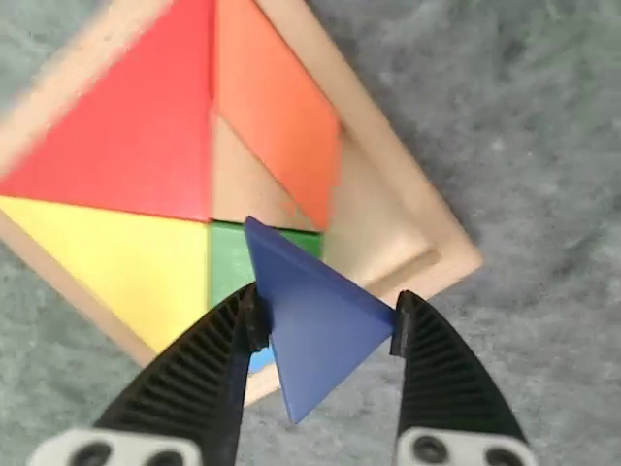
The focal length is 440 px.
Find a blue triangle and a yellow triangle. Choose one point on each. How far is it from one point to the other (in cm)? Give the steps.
Blue triangle: pixel (328, 324), depth ~ 11.7 cm
Yellow triangle: pixel (141, 262), depth ~ 14.9 cm
Gap in the image plane ~ 6.4 cm
Depth gap = 14.9 - 11.7 = 3.2 cm
Distance = sqrt(gap in the image plane**2 + depth gap**2) = sqrt(6.4**2 + 3.2**2) = 7.2 cm
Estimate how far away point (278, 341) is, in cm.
12.2
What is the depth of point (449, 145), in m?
0.131
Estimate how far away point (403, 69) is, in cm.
12.2
